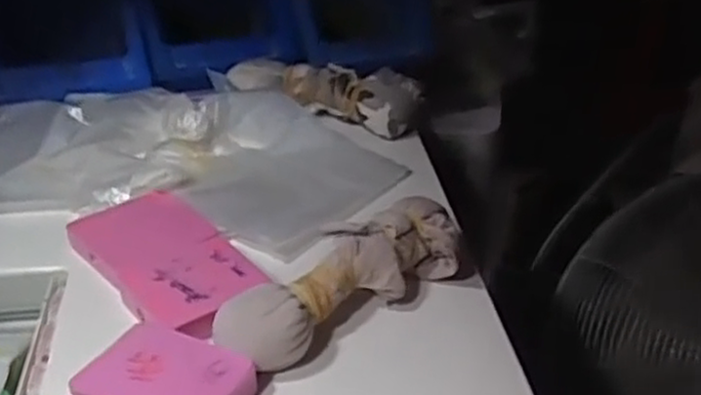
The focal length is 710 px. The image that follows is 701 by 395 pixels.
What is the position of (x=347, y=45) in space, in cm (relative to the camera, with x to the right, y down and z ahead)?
(0.1, -13.4, 66.9)

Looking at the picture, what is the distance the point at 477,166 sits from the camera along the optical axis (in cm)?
78.0

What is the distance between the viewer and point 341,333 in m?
0.41

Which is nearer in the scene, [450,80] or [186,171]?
[186,171]

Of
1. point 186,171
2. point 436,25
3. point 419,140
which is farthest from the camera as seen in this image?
point 436,25

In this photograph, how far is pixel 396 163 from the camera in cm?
57.1

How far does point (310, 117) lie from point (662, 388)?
28.08 inches

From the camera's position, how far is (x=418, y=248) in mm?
436

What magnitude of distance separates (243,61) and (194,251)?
0.26 meters

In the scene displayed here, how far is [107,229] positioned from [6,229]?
7.2cm

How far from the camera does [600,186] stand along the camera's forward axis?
90.8 centimetres

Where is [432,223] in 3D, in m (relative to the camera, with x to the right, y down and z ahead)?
(0.051, 0.017, 0.435)

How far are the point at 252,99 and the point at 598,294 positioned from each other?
52.7cm

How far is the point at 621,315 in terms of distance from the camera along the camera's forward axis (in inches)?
34.63

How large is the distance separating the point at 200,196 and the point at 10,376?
17.5 cm

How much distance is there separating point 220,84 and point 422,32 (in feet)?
0.78

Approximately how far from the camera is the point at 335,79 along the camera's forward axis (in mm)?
611

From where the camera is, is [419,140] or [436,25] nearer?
[419,140]

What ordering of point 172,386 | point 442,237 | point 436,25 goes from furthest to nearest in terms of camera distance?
point 436,25 → point 442,237 → point 172,386

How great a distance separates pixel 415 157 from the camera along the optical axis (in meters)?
0.58

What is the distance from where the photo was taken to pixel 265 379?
375 mm

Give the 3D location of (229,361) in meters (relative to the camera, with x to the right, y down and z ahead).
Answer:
(-0.060, 0.084, 0.365)

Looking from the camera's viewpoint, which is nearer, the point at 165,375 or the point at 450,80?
the point at 165,375
